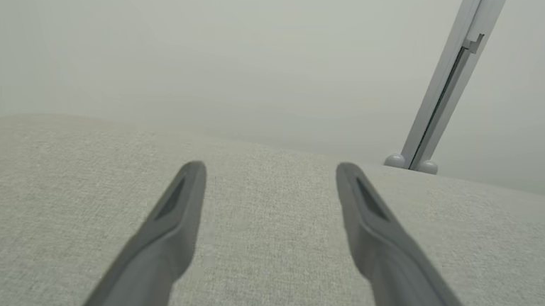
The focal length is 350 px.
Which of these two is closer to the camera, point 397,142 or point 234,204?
point 234,204

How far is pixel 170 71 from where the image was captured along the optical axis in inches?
27.00

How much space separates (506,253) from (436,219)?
6.3 cm

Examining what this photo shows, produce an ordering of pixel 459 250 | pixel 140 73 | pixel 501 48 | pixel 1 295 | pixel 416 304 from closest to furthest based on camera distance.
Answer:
1. pixel 416 304
2. pixel 1 295
3. pixel 459 250
4. pixel 501 48
5. pixel 140 73

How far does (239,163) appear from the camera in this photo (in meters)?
0.365

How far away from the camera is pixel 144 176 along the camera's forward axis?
0.319m

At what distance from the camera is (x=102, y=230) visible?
0.826 ft

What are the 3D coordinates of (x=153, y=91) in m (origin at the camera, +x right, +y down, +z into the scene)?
(-0.242, -0.125, 0.712)

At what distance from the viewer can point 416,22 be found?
594 mm

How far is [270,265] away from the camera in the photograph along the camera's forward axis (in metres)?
0.245

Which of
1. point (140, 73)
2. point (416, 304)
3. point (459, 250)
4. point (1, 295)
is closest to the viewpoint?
point (416, 304)

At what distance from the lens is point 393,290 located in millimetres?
67

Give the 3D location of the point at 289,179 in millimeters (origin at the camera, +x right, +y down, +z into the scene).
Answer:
(17, 27, 349)

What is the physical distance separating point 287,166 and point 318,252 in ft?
0.434

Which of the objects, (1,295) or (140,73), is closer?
(1,295)

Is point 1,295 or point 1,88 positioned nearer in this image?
point 1,295

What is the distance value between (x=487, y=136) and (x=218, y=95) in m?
0.547

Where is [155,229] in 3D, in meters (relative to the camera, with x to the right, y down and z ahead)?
(-0.027, 0.017, 0.080)

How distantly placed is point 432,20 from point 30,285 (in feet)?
2.118

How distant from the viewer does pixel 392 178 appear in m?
0.391

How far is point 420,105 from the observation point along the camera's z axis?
2.189 ft

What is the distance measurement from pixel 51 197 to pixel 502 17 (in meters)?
0.693

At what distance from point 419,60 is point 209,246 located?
0.542 m
